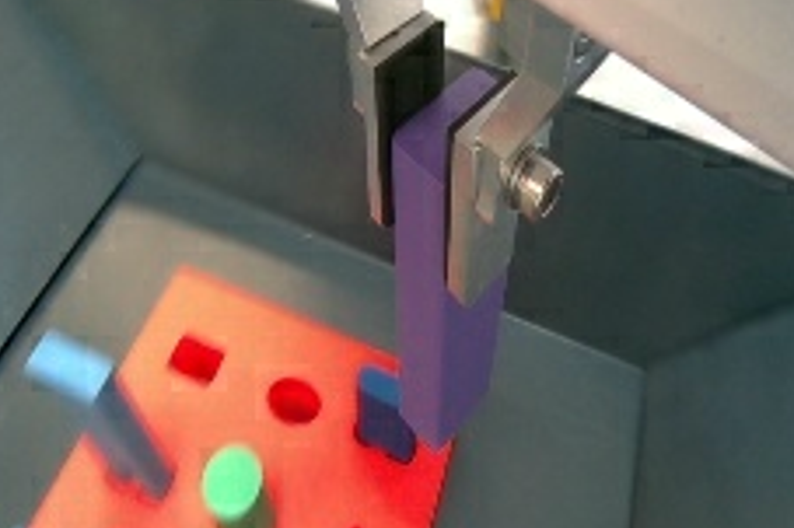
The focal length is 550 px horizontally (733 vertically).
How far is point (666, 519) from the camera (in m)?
0.38
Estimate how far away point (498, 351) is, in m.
0.46
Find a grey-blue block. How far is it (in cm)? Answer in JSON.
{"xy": [85, 379], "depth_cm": 26.0}
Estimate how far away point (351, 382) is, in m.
0.38
